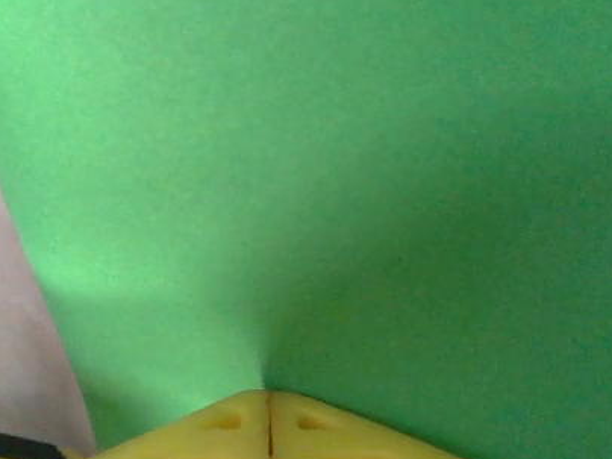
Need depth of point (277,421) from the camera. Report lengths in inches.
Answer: Close to 3.2 in.
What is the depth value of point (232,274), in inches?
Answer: Point (232,274) sits about 3.6 in away.
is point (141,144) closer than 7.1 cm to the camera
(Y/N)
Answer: N
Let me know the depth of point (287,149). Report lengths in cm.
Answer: It's 7.9 cm away.
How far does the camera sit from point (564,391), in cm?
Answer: Depth: 6.7 cm.
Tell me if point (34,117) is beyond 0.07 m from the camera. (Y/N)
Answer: Y
